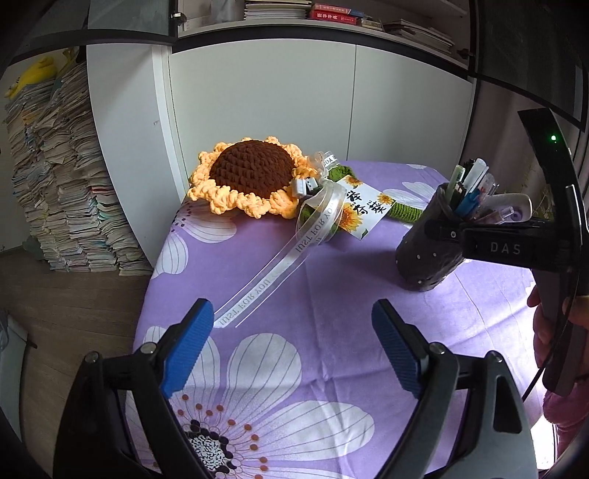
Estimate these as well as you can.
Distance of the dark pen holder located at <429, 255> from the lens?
approx. 183 mm
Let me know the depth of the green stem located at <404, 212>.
approx. 302 mm
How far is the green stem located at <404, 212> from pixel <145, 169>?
approx. 658 mm
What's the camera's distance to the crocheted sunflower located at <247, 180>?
approx. 289 mm
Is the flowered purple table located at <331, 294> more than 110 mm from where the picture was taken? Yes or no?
yes
